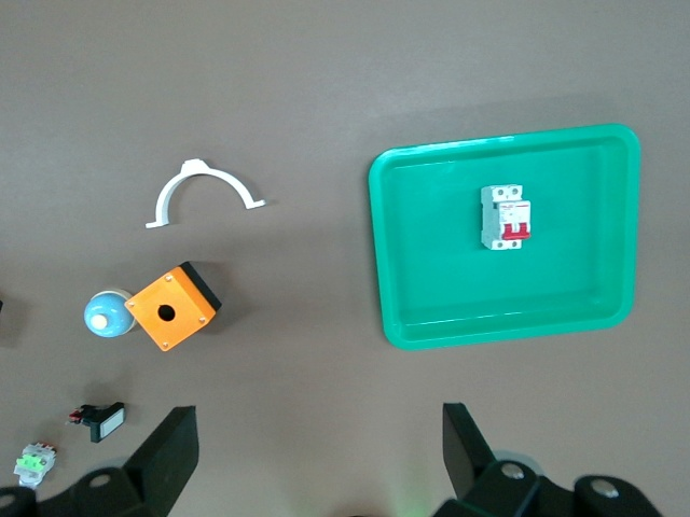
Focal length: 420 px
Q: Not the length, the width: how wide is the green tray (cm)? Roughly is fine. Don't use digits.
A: thirty-three centimetres
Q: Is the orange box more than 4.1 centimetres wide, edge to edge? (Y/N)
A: Y
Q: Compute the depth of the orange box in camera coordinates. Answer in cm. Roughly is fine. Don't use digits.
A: fifty centimetres
